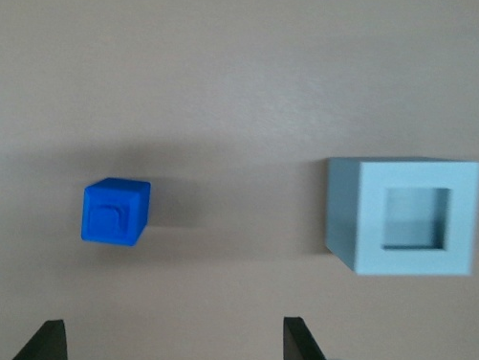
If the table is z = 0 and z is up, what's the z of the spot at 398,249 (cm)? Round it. It's 8 centimetres up.
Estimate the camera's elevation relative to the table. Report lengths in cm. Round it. The camera is at 37 centimetres.
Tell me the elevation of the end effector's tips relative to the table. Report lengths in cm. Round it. The tips are 22 centimetres up.
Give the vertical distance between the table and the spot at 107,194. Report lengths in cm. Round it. It's 7 centimetres up.
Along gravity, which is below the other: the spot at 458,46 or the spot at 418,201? The spot at 458,46 is lower.
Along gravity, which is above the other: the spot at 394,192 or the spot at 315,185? The spot at 394,192 is higher.
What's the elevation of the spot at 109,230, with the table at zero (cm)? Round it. Its height is 7 centimetres.
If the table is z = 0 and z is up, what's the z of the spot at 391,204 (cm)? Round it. It's 7 centimetres up.
